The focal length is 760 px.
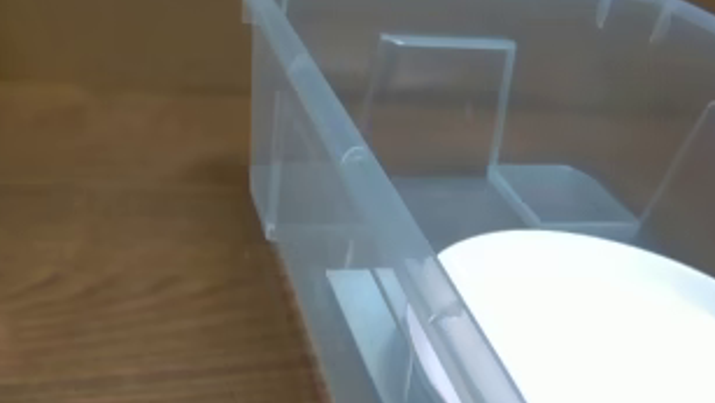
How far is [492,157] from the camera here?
21.16 inches

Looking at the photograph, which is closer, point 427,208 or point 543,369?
point 543,369

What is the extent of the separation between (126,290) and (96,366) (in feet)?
0.188

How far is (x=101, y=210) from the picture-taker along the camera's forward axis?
43.1cm

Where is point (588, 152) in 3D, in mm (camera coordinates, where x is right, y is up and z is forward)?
(155, 34, 553)

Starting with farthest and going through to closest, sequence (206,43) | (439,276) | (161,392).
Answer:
1. (206,43)
2. (161,392)
3. (439,276)

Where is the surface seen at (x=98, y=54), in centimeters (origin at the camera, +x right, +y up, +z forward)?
(-20.4, 11.6, 57.1)

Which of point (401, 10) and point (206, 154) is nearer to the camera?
point (401, 10)

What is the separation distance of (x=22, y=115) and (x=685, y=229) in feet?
1.451

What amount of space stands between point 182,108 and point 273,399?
30.1cm

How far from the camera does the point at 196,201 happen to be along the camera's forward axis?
460 millimetres

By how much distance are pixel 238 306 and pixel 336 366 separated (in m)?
0.072

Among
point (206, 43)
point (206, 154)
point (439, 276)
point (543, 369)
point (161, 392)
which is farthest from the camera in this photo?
point (206, 43)

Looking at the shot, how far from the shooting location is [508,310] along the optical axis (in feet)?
1.249

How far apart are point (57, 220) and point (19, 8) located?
0.216m

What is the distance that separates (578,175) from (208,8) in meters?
0.296

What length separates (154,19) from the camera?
566 mm

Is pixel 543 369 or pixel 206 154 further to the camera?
pixel 206 154

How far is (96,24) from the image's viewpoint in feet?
1.829

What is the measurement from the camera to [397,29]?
1.546 ft

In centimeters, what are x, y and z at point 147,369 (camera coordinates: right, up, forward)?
(-9.4, -7.5, 33.1)

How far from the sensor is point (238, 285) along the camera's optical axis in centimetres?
39.7

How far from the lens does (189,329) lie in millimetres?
359
